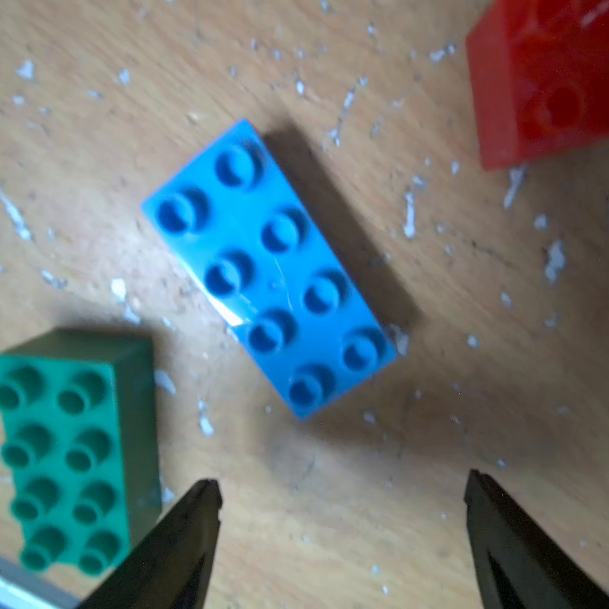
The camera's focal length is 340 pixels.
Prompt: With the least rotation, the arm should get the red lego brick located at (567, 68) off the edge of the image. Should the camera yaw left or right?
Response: left

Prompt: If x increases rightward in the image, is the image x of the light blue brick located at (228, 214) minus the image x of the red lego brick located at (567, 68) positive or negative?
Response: negative

